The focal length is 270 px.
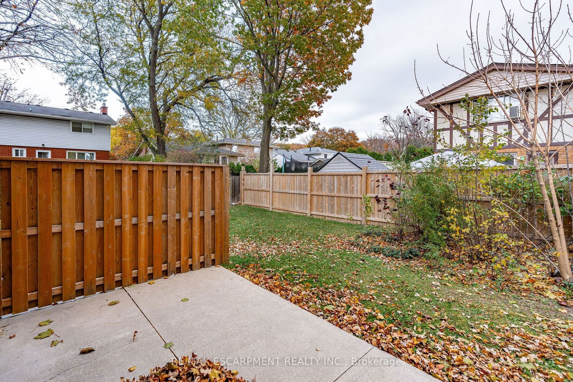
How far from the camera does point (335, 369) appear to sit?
177cm

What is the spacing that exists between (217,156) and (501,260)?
76.0ft

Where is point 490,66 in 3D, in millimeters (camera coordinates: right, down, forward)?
(3038, -1865, 3990)

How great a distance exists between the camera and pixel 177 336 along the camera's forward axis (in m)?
2.09

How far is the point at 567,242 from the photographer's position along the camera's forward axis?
441cm

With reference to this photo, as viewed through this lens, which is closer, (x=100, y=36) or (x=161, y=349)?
(x=161, y=349)

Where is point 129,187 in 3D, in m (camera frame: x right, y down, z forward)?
(-1.76, -0.04, 3.00)

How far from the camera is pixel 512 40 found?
137 inches

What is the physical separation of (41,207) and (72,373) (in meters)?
1.58

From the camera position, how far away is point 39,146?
1716 centimetres

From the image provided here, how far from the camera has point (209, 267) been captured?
3.74 m

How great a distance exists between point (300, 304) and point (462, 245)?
10.1 feet

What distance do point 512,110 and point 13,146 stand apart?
26.6m

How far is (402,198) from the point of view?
514cm

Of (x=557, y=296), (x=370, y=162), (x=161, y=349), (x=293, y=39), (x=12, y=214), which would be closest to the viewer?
(x=161, y=349)

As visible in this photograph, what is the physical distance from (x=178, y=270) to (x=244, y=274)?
86 cm

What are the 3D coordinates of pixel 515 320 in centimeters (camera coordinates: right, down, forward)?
(215, 122, 252)

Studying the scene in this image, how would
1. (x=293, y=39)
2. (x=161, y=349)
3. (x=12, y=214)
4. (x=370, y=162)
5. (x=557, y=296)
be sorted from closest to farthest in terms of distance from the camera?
(x=161, y=349) → (x=12, y=214) → (x=557, y=296) → (x=293, y=39) → (x=370, y=162)

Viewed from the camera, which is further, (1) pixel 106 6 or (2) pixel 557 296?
(1) pixel 106 6

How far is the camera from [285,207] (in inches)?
406

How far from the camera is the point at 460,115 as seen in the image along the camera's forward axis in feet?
38.8

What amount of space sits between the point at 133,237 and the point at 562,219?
21.8 feet

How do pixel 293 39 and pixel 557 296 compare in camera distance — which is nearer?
pixel 557 296
